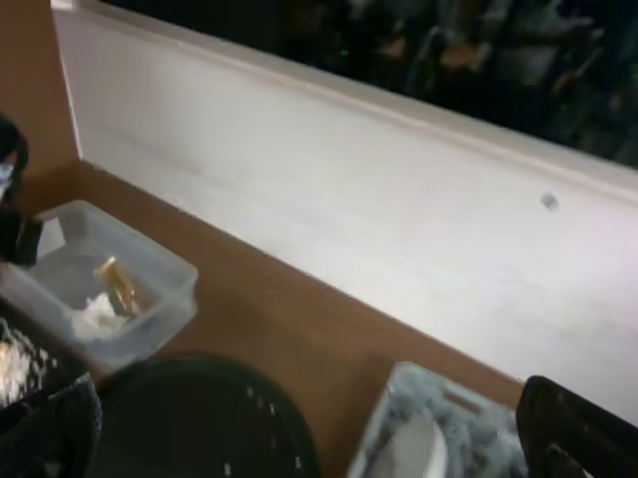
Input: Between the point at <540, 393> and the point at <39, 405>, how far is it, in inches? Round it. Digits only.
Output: 4
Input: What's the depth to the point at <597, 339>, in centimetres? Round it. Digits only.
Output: 67
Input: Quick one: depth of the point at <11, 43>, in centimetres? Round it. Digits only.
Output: 86
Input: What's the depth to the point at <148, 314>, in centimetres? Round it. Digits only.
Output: 61
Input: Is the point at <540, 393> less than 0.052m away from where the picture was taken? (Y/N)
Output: N
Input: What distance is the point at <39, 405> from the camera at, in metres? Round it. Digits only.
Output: 0.07
